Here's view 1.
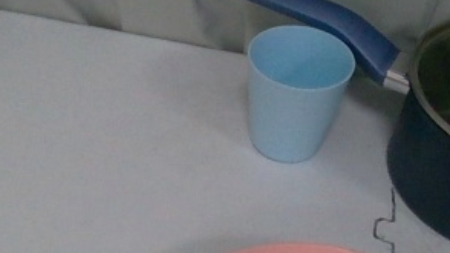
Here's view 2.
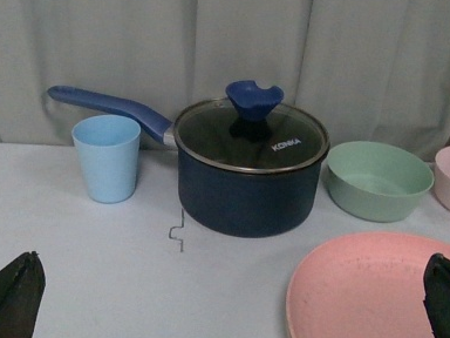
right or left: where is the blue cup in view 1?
right
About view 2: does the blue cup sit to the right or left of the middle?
left
